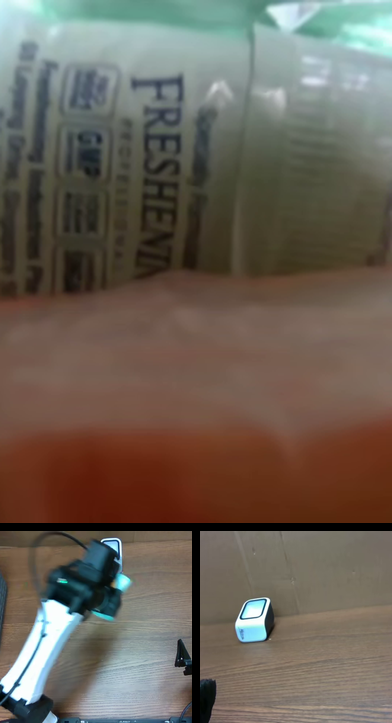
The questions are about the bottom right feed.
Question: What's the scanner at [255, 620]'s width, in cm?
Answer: ~10.9 cm

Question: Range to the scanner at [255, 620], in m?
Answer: ~0.518 m

